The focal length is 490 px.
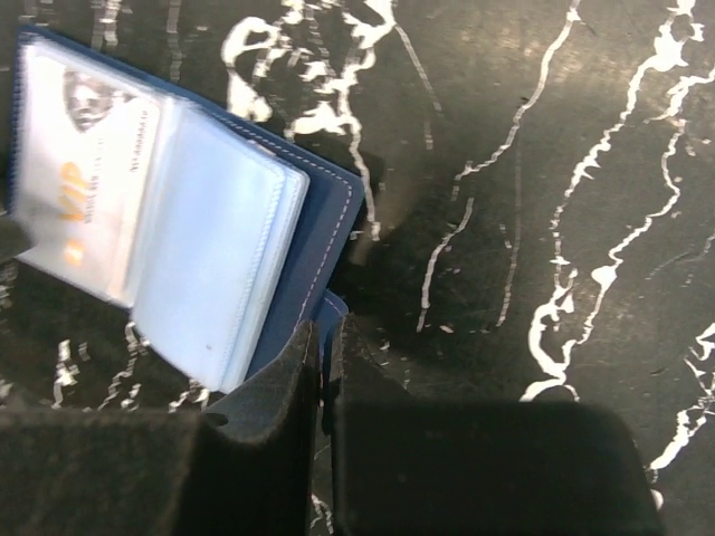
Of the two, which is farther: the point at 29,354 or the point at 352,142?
the point at 29,354

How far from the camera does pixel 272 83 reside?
0.18 metres

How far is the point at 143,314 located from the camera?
0.20 metres

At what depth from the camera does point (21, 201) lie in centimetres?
20.8

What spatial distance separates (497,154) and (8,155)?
0.700 ft

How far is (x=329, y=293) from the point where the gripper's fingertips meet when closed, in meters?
0.04

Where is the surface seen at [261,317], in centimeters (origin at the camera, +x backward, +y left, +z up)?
(-18.3, 3.6, -1.9)

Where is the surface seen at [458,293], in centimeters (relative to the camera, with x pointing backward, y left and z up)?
(-17.9, -3.7, -0.9)

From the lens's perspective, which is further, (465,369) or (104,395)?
(104,395)

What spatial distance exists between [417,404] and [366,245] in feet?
0.50

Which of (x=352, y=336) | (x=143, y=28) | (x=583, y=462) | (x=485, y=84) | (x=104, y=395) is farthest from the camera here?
(x=104, y=395)

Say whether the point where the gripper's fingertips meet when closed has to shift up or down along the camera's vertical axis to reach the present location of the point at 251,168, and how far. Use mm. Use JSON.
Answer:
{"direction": "up", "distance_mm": 53}

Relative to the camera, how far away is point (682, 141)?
147 mm

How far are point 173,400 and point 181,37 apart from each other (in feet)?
0.53

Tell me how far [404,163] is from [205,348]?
0.344ft

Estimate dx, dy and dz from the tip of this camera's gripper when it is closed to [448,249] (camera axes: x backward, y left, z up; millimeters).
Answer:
(-27, -42, 26)

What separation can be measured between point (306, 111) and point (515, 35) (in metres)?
0.07

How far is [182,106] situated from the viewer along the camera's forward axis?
177 mm

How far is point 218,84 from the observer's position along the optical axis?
0.18m

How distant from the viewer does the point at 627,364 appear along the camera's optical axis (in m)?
0.17

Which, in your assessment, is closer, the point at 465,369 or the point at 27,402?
the point at 465,369

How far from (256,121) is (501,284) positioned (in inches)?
4.26

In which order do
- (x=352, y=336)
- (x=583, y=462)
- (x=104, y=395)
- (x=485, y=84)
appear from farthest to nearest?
1. (x=104, y=395)
2. (x=485, y=84)
3. (x=352, y=336)
4. (x=583, y=462)

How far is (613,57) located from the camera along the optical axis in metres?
0.14

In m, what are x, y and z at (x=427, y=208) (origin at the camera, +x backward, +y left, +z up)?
(-0.173, -0.025, 0.021)

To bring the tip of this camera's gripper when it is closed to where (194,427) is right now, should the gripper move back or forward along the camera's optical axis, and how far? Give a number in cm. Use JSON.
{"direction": "back", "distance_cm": 11.4}

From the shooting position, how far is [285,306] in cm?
18.5
